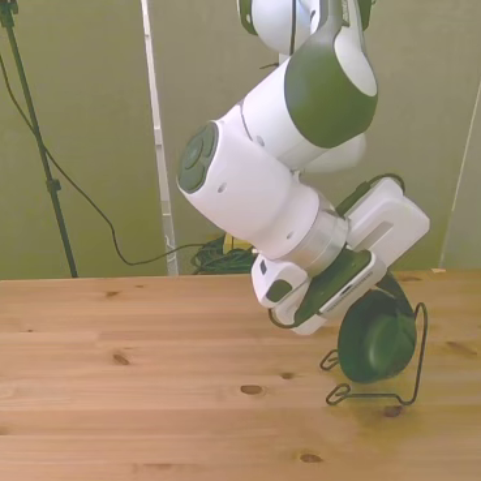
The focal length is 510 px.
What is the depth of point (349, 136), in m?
0.485
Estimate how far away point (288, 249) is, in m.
0.514
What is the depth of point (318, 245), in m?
0.516
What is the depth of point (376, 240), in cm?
54.9
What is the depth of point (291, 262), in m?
0.528
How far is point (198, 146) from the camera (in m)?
0.472
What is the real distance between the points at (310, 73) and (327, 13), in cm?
9.3
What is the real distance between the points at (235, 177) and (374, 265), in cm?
20.1
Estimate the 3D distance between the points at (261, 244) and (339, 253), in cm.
8.9
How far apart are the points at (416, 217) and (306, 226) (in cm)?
12.3
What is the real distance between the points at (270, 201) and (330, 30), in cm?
16.3
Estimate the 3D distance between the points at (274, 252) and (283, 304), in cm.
8.1
